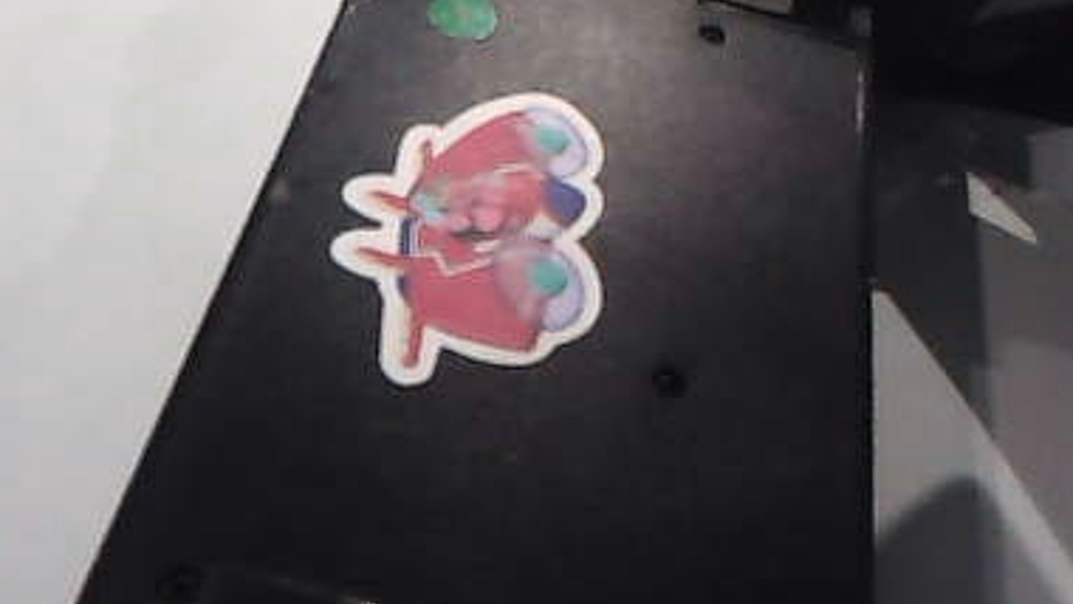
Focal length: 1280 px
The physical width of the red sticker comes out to 3.4 cm.
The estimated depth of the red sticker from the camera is 16.0 cm.
